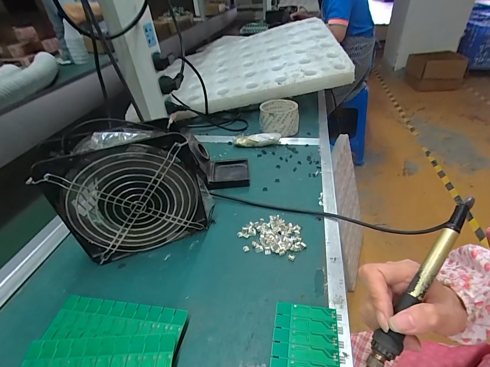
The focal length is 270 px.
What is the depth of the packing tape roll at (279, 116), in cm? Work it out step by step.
Edges: (259, 118), (299, 118)
True size: about 8.9 cm
Apparent size = 299 - 259 = 40 px
Distance from the camera = focal length * true size / apparent size = 270 * 8.9 / 40 = 60.1 cm
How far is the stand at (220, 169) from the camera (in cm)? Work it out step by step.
Edges: (182, 134), (249, 166)
True size: about 12.7 cm
Apparent size = sqrt((249 - 182)^2 + (166 - 134)^2) = 74 px
Distance from the camera = focal length * true size / apparent size = 270 * 12.7 / 74 = 46.3 cm
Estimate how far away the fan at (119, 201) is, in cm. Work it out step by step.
Edges: (27, 183), (203, 183)
True size: about 21.8 cm
Apparent size = 203 - 27 = 176 px
Distance from the camera = focal length * true size / apparent size = 270 * 21.8 / 176 = 33.4 cm
